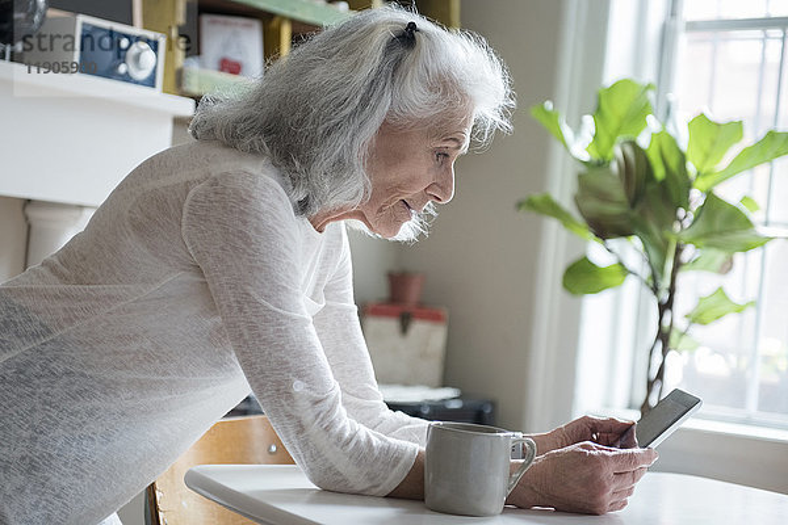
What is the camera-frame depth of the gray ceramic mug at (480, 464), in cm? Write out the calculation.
Opposite edges: (424, 459), (535, 459)
Physical span across the line of sight ≈ 11.4 cm
Span in pixels = 535 - 424 = 111 px
Focal length ≈ 990 px
Distance from the camera = focal length * physical span / span in pixels = 990 * 11.4 / 111 = 101.7 cm
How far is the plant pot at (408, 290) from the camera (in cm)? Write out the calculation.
Opposite edges: (387, 281), (424, 281)
Physical span across the line of sight ≈ 11.3 cm
Span in pixels = 424 - 387 = 37 px
Distance from the camera = focal length * physical span / span in pixels = 990 * 11.3 / 37 = 302.4 cm
